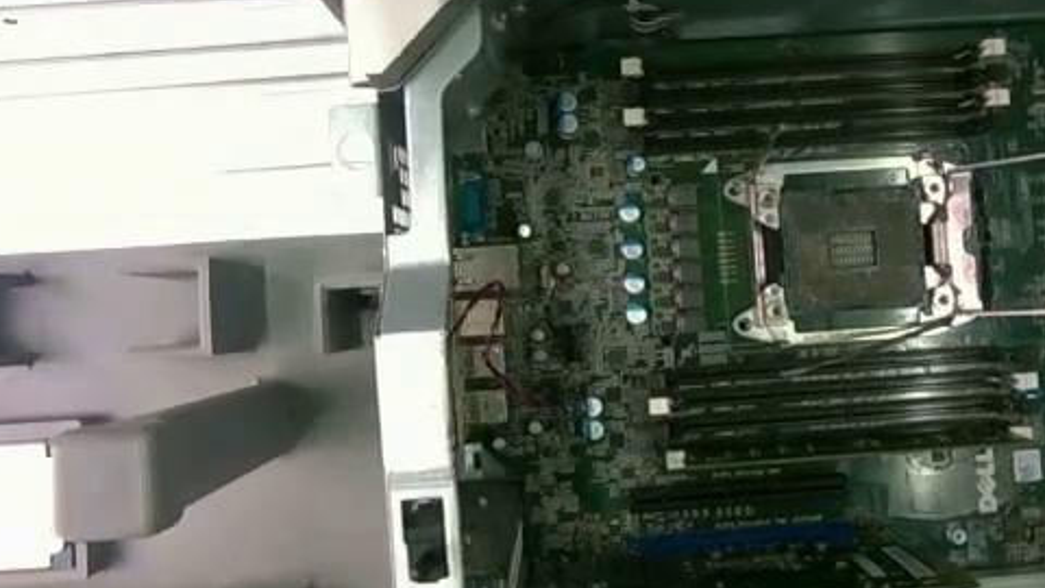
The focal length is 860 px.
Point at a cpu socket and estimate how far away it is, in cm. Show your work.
Position in the image: (861, 238)
Edges: (751, 256), (966, 242)
Size in pixels = sqrt((966 - 751)^2 + (256 - 242)^2) = 215 px
Real size: about 8.9 cm
Depth = focal length * real size / size in pixels = 860 * 8.9 / 215 = 35.6 cm
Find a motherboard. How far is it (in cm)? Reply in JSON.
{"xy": [817, 312], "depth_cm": 35.6}
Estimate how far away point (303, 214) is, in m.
0.373
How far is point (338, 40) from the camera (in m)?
0.379
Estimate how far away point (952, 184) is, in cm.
35.6
